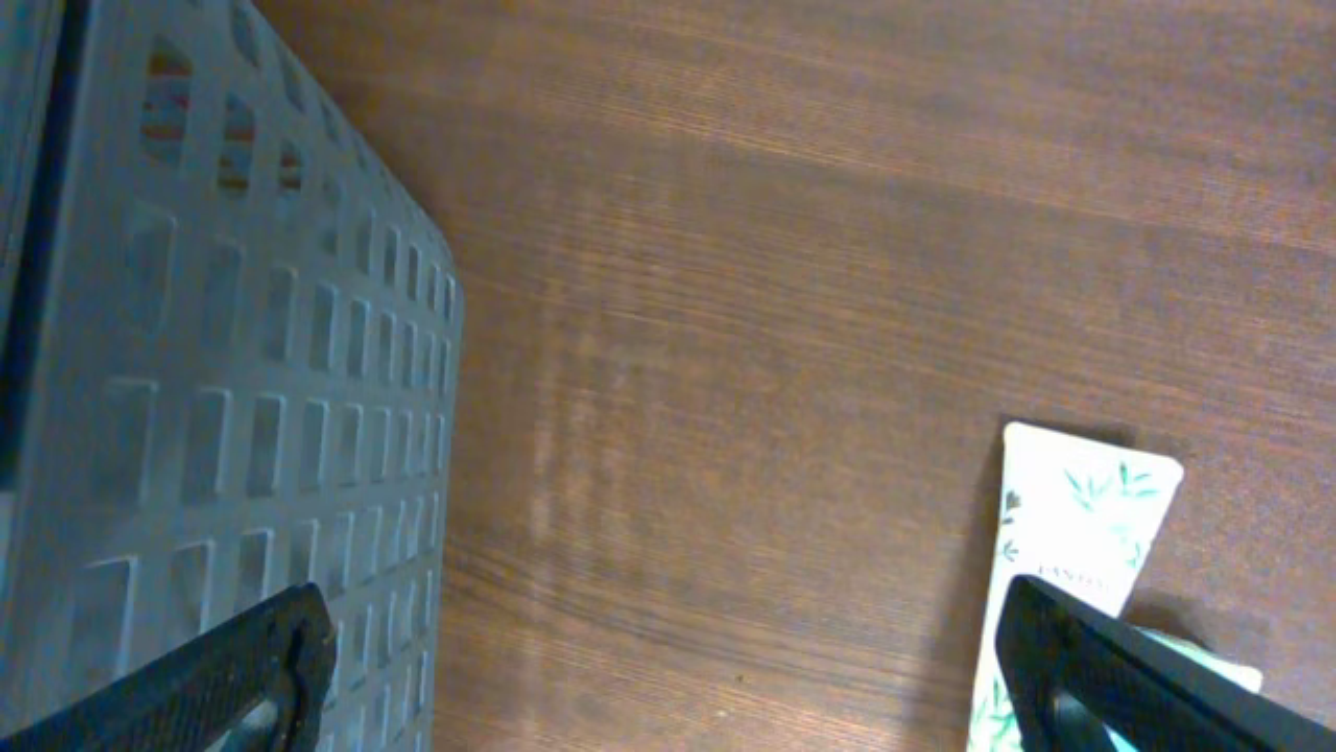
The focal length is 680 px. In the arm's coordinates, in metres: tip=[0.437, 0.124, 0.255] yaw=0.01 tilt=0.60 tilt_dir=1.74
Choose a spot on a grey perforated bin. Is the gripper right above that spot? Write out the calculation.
Grey perforated bin: at (230, 427)
Going straight down, the gripper lands at: (723, 511)
Gap right in the image ≈ -0.115 m
Gap up in the image ≈ 0.030 m
Image right, in the arm's axes = (cos(yaw), sin(yaw)) = (cos(0.01), sin(0.01)) = (1.000, 0.010)
Image up, in the arm's axes = (-sin(yaw), cos(yaw)) = (-0.010, 1.000)
Move = gap right × image right + gap up × image up = -0.115 × (1.000, 0.010) + 0.030 × (-0.010, 1.000) = (-0.115, 0.029) m
Goal = tip + move = (0.437, 0.124) + (-0.115, 0.029) = (0.322, 0.153) m
Length of the move = √((-0.115)² + 0.029²) = 0.119 m
Lined up (within 0.02 m)? 0.119 ≥ 0.02, so no
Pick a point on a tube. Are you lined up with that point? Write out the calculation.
Tube: at (1088, 489)
Going straight down, the gripper lands at: (723, 511)
Gap right in the image ≈ 0.180 m
Gap up in the image ≈ 0.013 m
Image right, in the arm's axes = (cos(yaw), sin(yaw)) = (cos(0.01), sin(0.01)) = (1.000, 0.010)
Image up, in the arm's axes = (-sin(yaw), cos(yaw)) = (-0.010, 1.000)
Move = gap right × image right + gap up × image up = 0.180 × (1.000, 0.010) + 0.013 × (-0.010, 1.000) = (0.180, 0.015) m
Goal = tip + move = (0.437, 0.124) + (0.180, 0.015) = (0.617, 0.139) m
Length of the move = √(0.180² + 0.015²) = 0.181 m
Lined up (within 0.02 m)? 0.181 ≥ 0.02, so no
